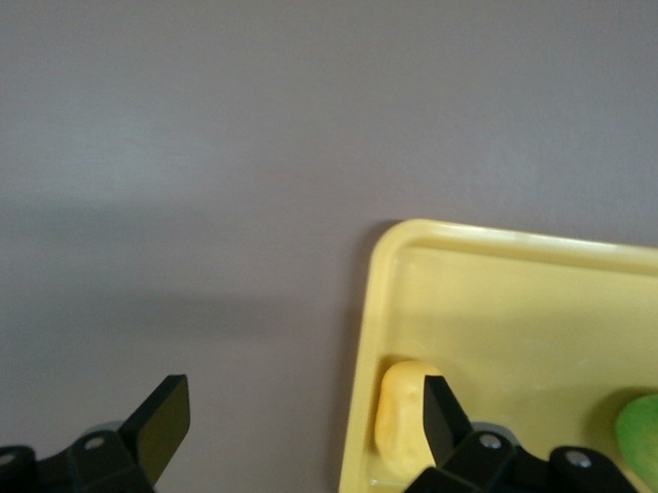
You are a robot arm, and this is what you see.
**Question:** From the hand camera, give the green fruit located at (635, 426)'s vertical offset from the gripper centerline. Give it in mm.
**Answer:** Down: 85 millimeters

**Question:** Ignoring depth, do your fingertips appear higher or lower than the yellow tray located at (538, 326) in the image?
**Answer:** Lower

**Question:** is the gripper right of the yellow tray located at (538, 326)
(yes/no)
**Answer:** No

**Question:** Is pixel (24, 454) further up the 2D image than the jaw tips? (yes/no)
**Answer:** No

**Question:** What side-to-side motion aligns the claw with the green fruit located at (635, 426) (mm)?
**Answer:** Right: 243 millimeters

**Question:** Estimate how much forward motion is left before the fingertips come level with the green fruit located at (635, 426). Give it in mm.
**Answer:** About 133 millimeters

